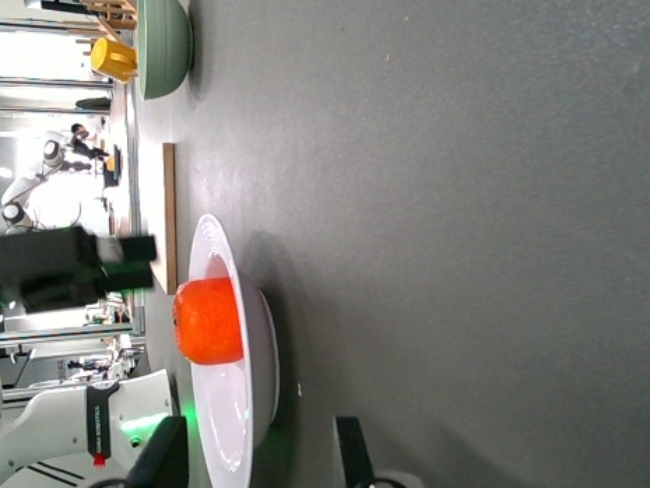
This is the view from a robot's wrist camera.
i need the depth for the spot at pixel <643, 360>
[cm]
12.4 cm

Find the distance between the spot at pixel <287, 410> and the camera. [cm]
35.4 cm

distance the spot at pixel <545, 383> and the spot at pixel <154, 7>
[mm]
597 mm

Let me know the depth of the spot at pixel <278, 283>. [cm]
36.2 cm

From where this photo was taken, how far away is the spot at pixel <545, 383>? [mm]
149 mm

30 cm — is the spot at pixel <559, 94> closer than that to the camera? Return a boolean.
true

